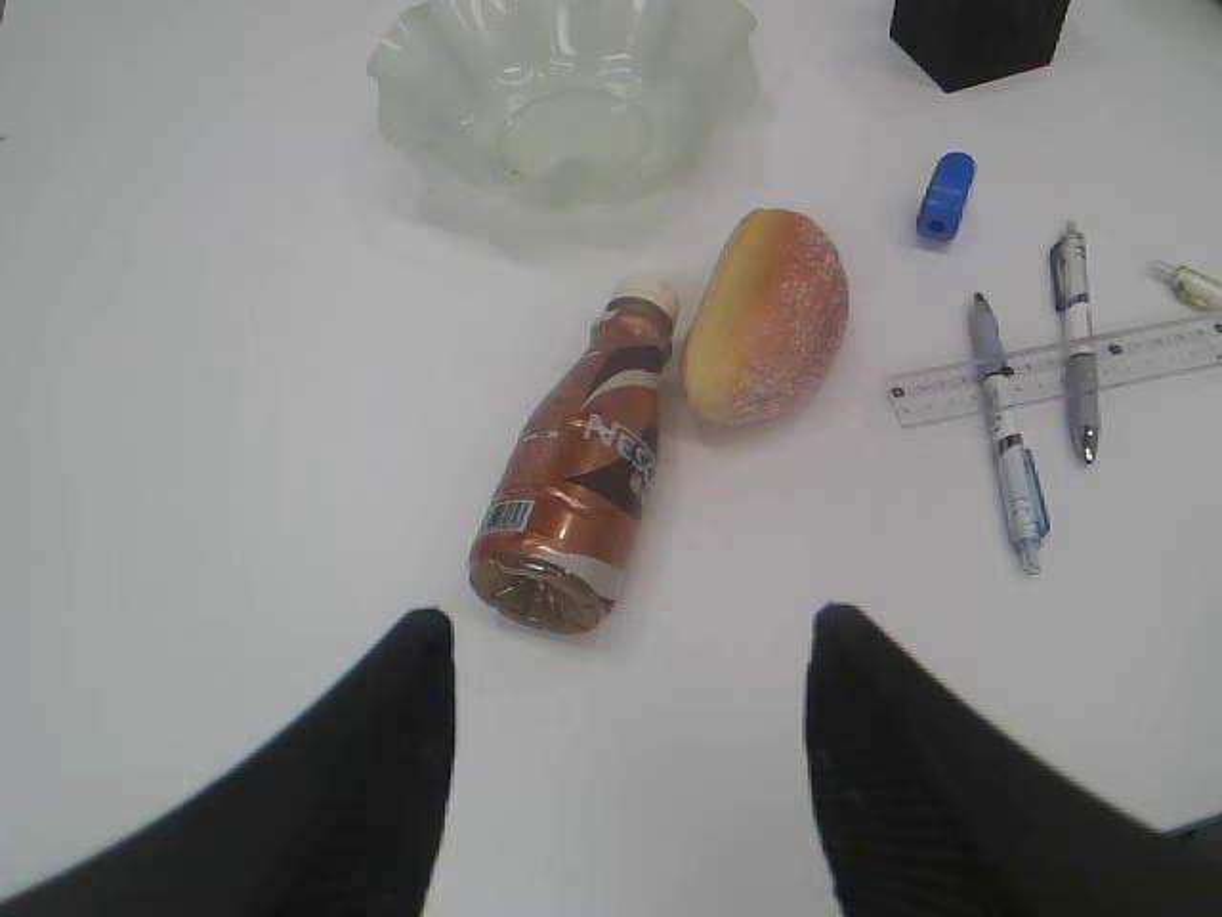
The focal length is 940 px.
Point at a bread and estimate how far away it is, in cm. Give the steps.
Location: (768, 319)
Endpoints: (727, 430), (811, 220)
Apparent size = √((811 - 727)² + (430 - 220)²) = 226 px
Physical size ≈ 10.1 cm
Distance from the camera = focal length × physical size / apparent size = 940 × 10.1 / 226 = 42.0 cm
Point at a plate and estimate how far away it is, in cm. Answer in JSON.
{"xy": [566, 85], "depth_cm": 59.2}
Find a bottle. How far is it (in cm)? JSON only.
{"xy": [585, 467], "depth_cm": 35.0}
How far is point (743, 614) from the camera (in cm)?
37.0
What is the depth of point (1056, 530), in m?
0.382
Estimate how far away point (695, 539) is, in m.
0.391
